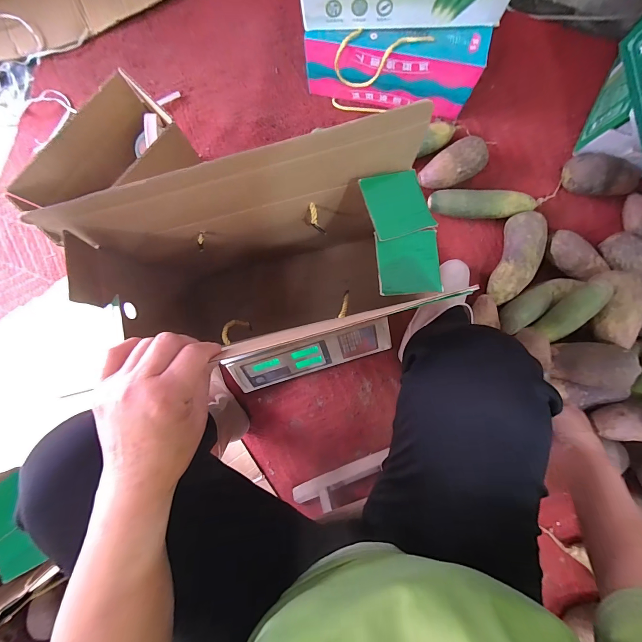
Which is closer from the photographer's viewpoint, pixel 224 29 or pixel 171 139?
pixel 171 139

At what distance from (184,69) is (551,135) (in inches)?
33.97

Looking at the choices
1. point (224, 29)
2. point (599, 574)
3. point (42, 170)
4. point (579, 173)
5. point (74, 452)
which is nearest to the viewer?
point (74, 452)

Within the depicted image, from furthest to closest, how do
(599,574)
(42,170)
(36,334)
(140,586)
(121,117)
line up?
(36,334)
(121,117)
(42,170)
(599,574)
(140,586)

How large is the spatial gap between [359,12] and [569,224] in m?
0.593

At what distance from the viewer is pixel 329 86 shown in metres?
0.697

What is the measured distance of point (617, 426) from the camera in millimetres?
560

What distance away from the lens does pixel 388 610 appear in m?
0.219

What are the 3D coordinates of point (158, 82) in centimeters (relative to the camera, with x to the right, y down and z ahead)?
(-38.9, -57.1, 74.3)

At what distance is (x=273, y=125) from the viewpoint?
72.3 cm

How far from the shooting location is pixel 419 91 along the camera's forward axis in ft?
2.113

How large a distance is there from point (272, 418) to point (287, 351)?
0.590 feet

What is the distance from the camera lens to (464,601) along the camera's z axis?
0.680ft

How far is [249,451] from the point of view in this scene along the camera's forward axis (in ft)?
2.274

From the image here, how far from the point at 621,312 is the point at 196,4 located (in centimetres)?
112.1

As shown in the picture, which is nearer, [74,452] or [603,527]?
[74,452]

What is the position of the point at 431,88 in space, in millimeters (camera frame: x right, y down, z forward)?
(223, -469, 626)

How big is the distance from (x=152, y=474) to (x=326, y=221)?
336mm

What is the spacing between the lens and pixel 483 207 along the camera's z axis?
2.111ft

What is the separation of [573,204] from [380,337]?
522mm

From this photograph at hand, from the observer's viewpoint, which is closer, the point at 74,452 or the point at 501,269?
the point at 74,452

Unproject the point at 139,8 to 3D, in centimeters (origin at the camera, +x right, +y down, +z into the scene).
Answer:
(-43.0, -74.0, 73.7)

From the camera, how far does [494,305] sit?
63.4 centimetres
